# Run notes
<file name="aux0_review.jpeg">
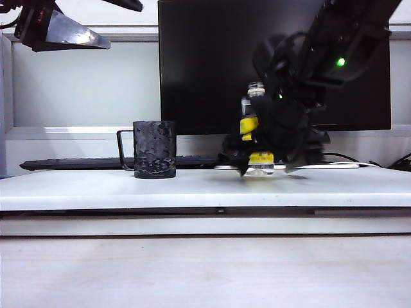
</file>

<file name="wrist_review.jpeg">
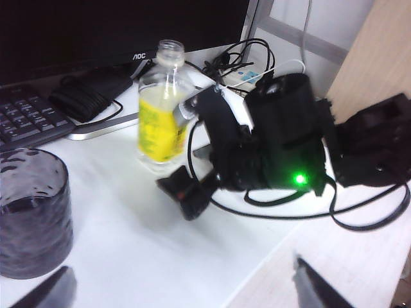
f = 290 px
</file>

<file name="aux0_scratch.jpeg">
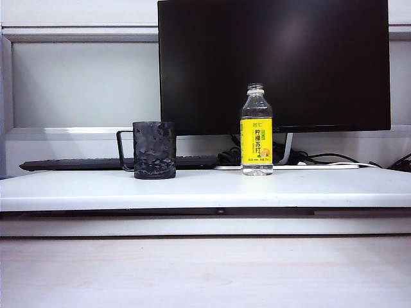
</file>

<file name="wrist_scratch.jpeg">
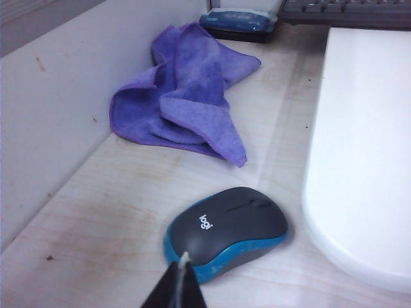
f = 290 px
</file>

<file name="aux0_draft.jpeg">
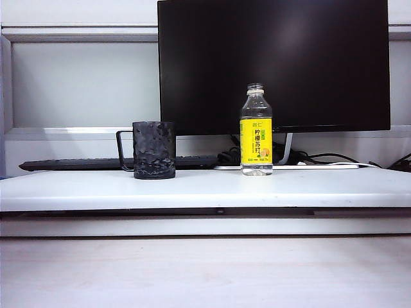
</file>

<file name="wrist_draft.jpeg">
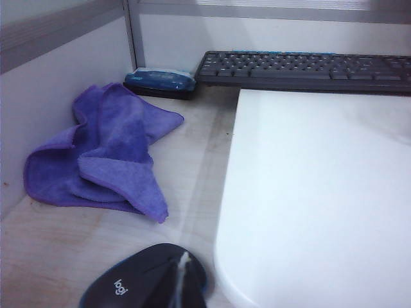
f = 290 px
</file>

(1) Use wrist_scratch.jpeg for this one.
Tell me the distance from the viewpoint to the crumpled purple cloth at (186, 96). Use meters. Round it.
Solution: about 0.32 meters
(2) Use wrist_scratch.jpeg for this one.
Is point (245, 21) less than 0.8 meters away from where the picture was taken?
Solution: yes
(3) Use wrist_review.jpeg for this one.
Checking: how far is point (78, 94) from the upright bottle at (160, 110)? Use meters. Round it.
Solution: about 0.18 meters
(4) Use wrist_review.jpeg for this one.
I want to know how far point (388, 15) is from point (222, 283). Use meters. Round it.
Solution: about 0.54 meters
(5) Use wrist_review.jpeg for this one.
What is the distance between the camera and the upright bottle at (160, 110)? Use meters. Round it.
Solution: about 0.34 meters
